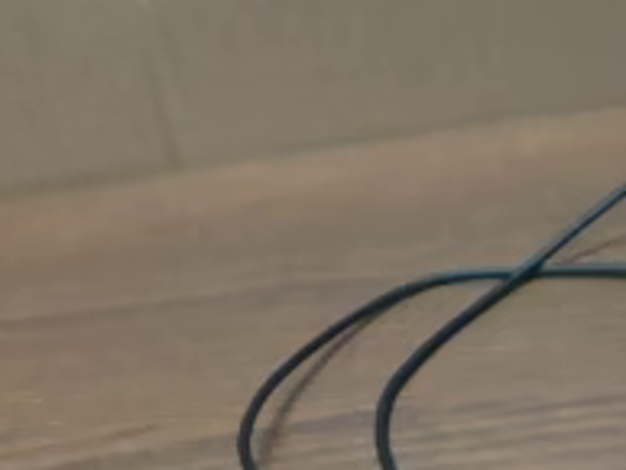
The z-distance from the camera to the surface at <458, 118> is 0.632 m.
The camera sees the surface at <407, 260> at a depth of 0.508 m.
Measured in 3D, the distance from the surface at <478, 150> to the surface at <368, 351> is 0.190 m.
